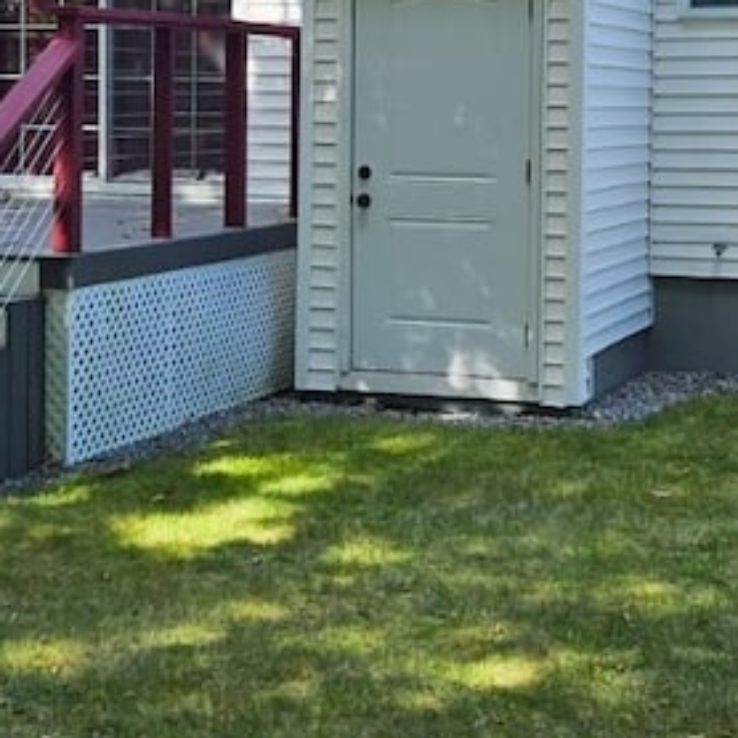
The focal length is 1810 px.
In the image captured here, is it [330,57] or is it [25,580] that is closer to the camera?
[25,580]

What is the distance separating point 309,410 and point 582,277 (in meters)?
1.42

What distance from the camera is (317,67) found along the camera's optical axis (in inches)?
335

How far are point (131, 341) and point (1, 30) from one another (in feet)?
12.4

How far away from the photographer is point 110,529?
247 inches

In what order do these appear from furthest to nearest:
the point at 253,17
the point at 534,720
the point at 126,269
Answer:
the point at 253,17 → the point at 126,269 → the point at 534,720

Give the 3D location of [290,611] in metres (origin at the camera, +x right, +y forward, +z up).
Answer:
(-0.23, 5.34, -0.70)

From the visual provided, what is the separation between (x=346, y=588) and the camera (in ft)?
18.3

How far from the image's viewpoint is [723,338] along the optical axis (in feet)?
31.6

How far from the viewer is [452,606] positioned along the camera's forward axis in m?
5.39

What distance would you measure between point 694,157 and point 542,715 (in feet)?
18.0

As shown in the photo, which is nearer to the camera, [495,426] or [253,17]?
[495,426]

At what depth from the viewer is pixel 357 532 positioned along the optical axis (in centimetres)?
626

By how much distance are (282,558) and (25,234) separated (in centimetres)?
234

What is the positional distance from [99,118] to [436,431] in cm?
342

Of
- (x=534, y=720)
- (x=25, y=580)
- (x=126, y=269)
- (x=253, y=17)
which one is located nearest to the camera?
(x=534, y=720)

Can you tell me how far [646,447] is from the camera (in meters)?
7.65

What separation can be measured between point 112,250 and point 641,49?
10.5 ft

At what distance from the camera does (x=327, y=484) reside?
6.94 metres

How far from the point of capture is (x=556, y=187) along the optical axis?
8211 mm

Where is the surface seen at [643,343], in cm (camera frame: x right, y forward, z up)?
(144, 959, 14)

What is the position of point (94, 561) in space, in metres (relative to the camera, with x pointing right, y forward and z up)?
(-0.88, 5.87, -0.61)

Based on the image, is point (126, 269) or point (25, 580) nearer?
point (25, 580)
